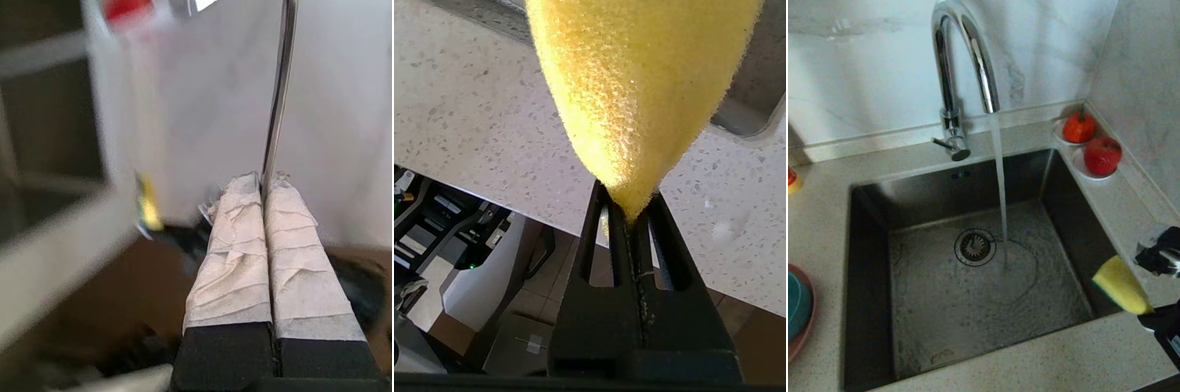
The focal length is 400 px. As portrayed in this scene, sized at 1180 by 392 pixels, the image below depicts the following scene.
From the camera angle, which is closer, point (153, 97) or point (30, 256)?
point (30, 256)

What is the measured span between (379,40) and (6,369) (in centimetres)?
167.1

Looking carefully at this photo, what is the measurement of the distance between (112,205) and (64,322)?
132.0 cm

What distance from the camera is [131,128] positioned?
813 mm

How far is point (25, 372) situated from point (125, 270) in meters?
0.536

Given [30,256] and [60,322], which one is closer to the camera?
[30,256]

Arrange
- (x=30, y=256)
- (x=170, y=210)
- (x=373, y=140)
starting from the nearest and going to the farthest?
(x=30, y=256) < (x=373, y=140) < (x=170, y=210)

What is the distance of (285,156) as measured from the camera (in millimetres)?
760

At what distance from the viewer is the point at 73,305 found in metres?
1.794

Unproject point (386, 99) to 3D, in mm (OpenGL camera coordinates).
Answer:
(327, 164, -675)

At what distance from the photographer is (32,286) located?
55.8 cm

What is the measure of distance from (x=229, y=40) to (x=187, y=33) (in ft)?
0.271

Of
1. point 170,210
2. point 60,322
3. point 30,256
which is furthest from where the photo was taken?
point 60,322

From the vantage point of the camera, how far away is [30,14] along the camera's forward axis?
2.359 feet

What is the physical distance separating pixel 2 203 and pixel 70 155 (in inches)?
5.80

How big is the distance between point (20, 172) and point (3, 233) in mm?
263

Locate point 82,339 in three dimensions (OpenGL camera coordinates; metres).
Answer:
(-0.490, -0.625, -1.762)

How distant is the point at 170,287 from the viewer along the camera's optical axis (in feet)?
5.275

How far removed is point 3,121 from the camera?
798 millimetres

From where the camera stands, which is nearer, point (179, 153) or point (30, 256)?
point (30, 256)

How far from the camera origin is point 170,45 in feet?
2.558

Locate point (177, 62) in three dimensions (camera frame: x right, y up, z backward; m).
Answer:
(-0.034, 0.257, -0.784)

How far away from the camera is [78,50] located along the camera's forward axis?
71.1 centimetres
